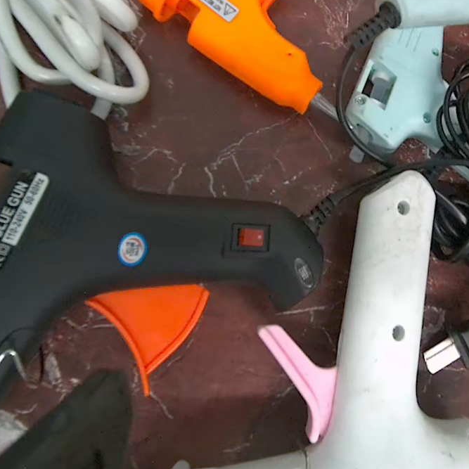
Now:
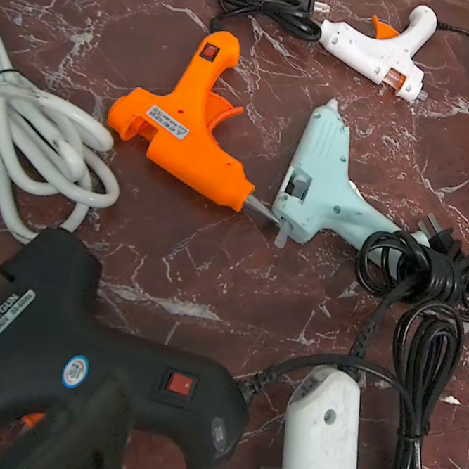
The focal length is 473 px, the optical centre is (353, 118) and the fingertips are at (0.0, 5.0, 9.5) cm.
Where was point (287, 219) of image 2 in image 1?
[365, 128]
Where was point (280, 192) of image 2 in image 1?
[356, 93]
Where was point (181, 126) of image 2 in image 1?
[229, 4]
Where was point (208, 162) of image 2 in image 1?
[264, 51]
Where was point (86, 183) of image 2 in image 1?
[107, 72]
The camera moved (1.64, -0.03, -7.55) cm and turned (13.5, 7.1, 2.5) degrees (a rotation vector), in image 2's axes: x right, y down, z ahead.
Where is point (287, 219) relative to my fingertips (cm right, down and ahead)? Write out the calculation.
Match in image 1: (365, 128)
Lens distortion: small, but non-square pixels can throw off triangulation
Estimated depth: about 31.2 cm
Right of the camera: about -4.3 cm
Down from the camera: about 6.3 cm
From the fingertips = (right, down, depth) - fingertips = (-4.3, 6.3, 31.2) - (0.0, 5.0, 9.5) = (-4.3, 1.3, 21.7) cm
Is that point where the fingertips would close? no
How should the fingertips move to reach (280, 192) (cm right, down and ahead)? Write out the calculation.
Match in image 1: (356, 93)
Lens distortion: small, but non-square pixels can throw off triangulation
Estimated depth: about 32.1 cm
Right of the camera: about -4.9 cm
Down from the camera: about 4.7 cm
From the fingertips = (right, down, depth) - fingertips = (-4.9, 4.7, 32.1) - (0.0, 5.0, 9.5) = (-4.9, -0.3, 22.6) cm
Is that point where the fingertips would close? no
